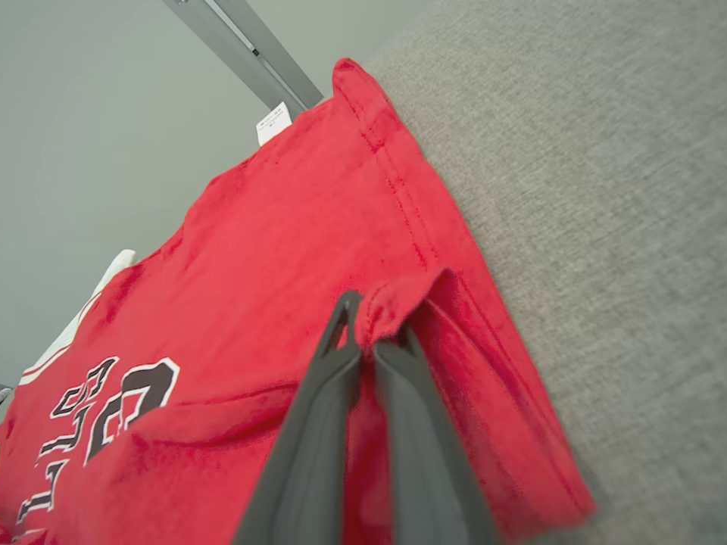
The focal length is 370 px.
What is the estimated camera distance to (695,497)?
6.3 centimetres

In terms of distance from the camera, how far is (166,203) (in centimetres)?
62.9

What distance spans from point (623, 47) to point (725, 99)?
0.136 feet

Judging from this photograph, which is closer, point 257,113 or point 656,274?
point 656,274

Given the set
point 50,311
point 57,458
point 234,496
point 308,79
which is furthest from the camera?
point 50,311

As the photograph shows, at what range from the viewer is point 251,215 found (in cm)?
20.5

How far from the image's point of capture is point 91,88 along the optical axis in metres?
0.488

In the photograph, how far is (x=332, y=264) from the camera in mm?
139

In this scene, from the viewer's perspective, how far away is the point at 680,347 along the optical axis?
0.074 metres

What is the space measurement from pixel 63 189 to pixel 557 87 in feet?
2.338

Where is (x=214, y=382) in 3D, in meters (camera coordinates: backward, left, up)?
(-0.139, 0.056, -0.042)

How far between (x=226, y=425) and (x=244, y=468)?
1.5cm

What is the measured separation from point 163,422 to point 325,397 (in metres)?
0.090

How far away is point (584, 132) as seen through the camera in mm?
111

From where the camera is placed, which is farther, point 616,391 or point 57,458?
point 57,458

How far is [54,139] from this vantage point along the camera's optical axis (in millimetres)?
523

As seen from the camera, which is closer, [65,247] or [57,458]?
[57,458]

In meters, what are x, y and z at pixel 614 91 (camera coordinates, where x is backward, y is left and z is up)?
(-0.113, -0.076, 0.055)

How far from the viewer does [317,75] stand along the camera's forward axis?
1.776 ft

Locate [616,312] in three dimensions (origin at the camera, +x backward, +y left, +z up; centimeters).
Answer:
(-8.3, -5.6, -0.9)

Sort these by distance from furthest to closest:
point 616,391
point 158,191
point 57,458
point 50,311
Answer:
point 50,311, point 158,191, point 57,458, point 616,391

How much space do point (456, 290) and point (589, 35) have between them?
111 millimetres

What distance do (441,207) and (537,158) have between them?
3.2cm
